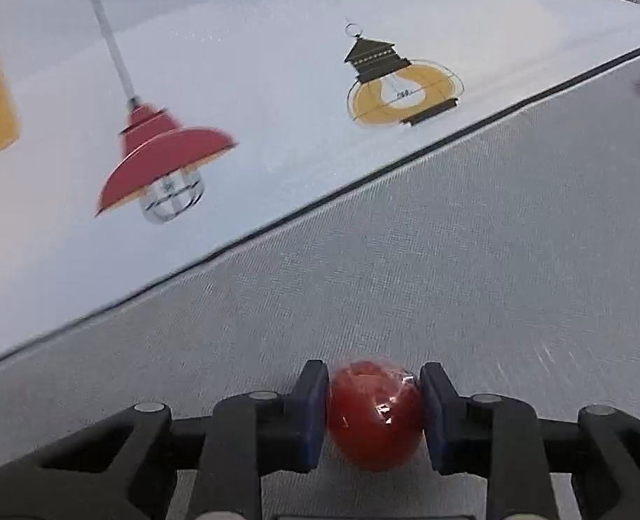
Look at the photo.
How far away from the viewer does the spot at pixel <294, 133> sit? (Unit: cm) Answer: Estimated at 26.5 cm.
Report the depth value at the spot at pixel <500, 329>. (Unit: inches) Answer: Approximately 7.5 in.
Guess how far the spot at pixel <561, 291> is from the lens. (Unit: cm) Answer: 19.5 cm from the camera.
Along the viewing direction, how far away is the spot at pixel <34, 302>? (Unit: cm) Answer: Estimated at 23.0 cm.
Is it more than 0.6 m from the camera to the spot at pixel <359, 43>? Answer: No.
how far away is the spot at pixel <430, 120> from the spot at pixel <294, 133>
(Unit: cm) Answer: 7.1 cm or so.
